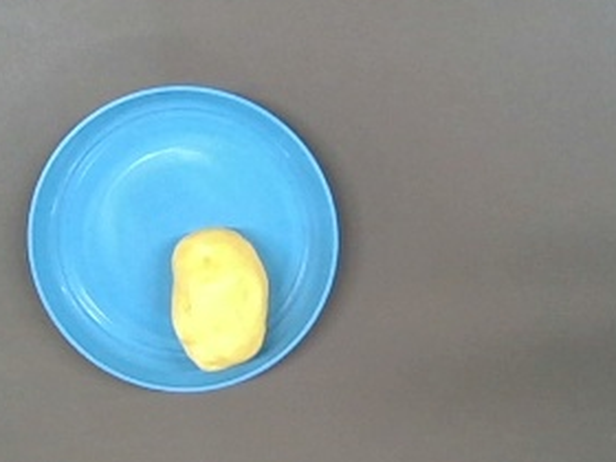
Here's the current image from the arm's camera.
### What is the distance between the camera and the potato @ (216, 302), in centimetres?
52.4 centimetres

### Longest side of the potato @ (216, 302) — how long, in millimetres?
90 millimetres

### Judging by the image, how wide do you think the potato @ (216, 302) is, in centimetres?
6.0 centimetres

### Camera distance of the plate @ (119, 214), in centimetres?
56.2 centimetres

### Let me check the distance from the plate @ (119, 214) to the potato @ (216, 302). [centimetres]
9.3 centimetres

